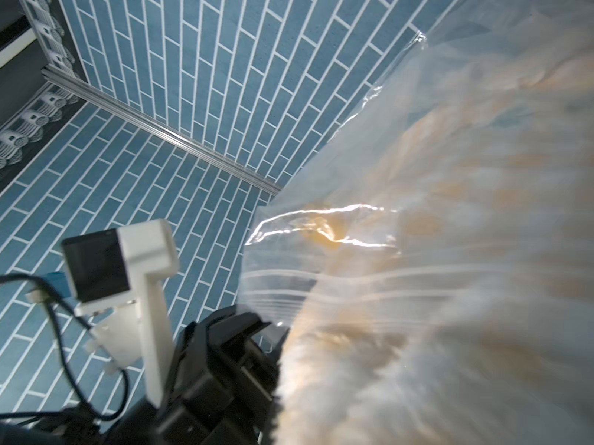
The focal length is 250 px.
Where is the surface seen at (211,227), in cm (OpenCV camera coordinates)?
(-27.9, 1.8, 80.7)

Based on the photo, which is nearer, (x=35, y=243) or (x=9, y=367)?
(x=9, y=367)

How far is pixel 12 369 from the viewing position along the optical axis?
520 millimetres

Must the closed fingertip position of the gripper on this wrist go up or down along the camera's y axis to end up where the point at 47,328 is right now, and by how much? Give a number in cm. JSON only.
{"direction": "down", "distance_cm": 17.7}

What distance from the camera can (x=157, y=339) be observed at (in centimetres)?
12.7

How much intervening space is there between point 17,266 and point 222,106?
2.035 ft

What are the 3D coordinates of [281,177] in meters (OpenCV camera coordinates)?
(-0.055, -0.150, 0.905)

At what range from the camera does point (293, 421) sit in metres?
0.063

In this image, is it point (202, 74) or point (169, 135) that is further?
point (169, 135)

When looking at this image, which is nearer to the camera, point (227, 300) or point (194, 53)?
point (194, 53)

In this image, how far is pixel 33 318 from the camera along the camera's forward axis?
0.560 m

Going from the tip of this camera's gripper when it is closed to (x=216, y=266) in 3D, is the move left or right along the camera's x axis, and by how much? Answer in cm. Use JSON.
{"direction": "left", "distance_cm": 25.3}

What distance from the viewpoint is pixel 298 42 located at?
0.530 meters

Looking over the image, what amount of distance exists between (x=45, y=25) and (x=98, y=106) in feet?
0.633

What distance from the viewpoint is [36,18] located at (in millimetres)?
619

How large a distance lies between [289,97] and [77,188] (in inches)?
24.59

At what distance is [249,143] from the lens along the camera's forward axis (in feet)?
2.637

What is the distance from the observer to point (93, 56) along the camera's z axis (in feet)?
2.208

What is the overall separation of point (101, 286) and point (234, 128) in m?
0.719

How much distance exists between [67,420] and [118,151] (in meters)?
0.833

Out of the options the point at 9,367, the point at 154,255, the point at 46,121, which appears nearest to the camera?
the point at 154,255

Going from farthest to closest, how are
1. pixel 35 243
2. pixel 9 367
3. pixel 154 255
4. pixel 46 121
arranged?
pixel 46 121 > pixel 35 243 > pixel 9 367 > pixel 154 255

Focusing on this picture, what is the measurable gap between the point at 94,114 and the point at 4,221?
1.179ft

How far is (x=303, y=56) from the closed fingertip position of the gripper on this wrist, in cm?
59.8

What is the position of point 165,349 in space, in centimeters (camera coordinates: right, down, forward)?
(-7.1, 6.3, 13.1)

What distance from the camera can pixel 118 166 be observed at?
746 mm

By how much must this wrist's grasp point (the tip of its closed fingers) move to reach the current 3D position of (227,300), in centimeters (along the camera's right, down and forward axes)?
(-21.3, 17.2, 66.8)
